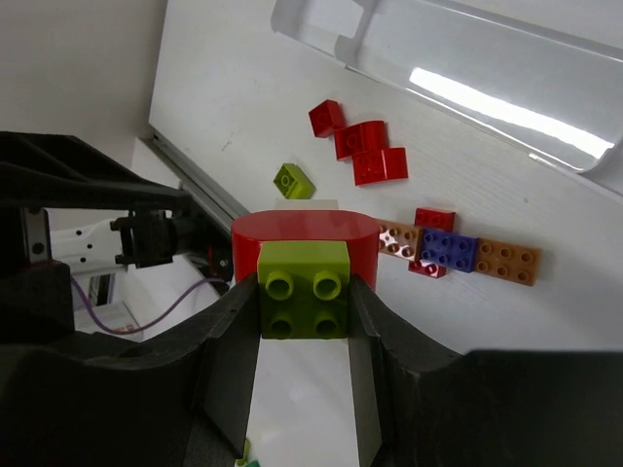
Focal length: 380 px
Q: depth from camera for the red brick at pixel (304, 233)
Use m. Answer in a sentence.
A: From the lens, the red brick at pixel (304, 233) is about 0.151 metres away.
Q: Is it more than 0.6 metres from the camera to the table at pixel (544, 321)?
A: no
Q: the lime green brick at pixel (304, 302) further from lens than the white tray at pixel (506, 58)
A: no
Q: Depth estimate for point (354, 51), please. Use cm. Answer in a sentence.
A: From the viewpoint of this photo, point (354, 51) is 40.9 centimetres away.
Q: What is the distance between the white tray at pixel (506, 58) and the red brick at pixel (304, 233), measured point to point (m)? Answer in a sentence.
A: The 3D distance between the white tray at pixel (506, 58) and the red brick at pixel (304, 233) comes to 0.270 metres.
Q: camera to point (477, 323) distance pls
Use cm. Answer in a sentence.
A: Point (477, 323) lies at roughly 35.7 centimetres from the camera.
